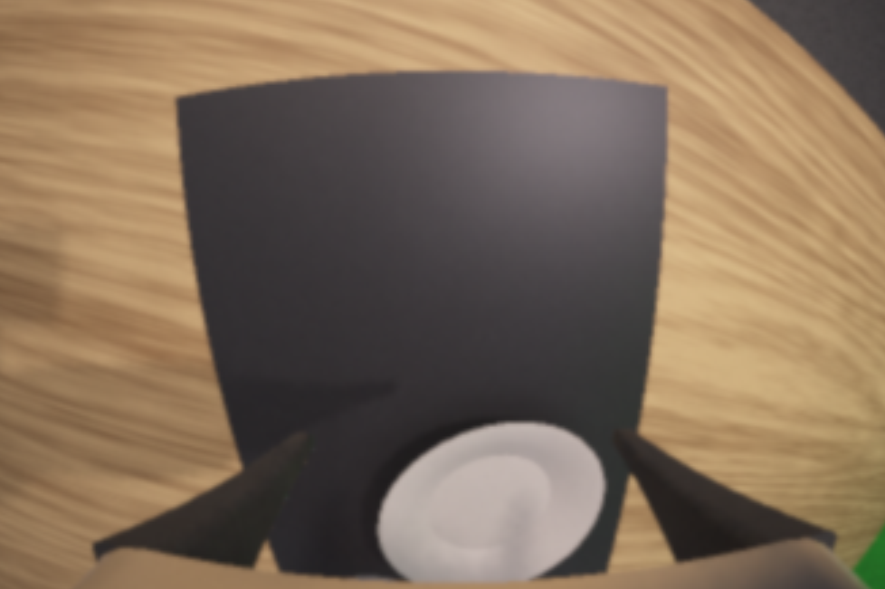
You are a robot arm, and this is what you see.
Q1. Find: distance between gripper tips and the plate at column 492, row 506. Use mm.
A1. 177 mm.

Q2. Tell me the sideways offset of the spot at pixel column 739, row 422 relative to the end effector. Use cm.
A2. Right by 23.3 cm.

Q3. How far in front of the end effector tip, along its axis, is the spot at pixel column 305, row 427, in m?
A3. 0.103 m.

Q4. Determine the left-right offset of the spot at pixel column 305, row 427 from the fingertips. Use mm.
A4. Left by 92 mm.

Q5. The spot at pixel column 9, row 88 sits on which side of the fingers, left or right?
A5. Left.

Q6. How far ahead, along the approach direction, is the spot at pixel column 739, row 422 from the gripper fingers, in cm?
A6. 18.0 cm.

